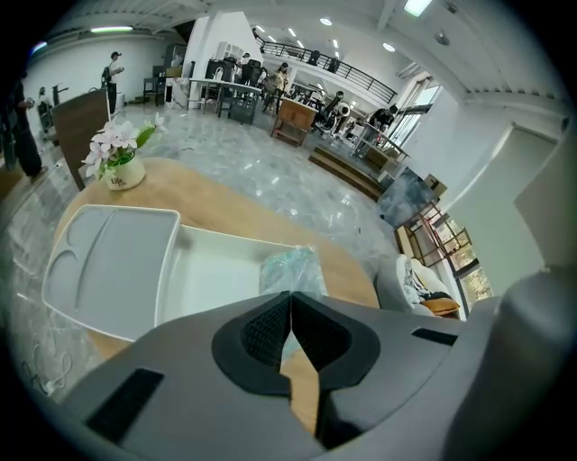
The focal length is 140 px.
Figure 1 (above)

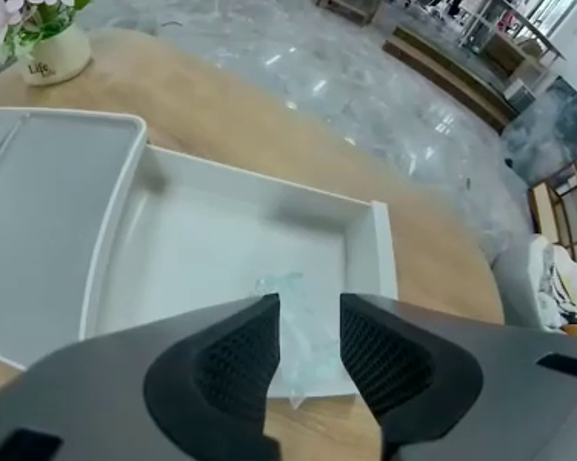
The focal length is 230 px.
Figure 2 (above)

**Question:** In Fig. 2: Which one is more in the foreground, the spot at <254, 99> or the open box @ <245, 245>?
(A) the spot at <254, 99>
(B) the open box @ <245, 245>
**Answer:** B

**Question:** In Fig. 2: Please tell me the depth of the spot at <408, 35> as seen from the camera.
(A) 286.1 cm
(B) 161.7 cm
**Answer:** B

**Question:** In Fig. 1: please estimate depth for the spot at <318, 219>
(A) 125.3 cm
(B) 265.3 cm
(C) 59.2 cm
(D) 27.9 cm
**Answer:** A

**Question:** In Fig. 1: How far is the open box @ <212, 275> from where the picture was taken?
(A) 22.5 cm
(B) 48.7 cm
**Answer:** A

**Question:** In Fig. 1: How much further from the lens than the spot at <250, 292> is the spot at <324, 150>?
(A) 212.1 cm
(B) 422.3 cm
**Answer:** A

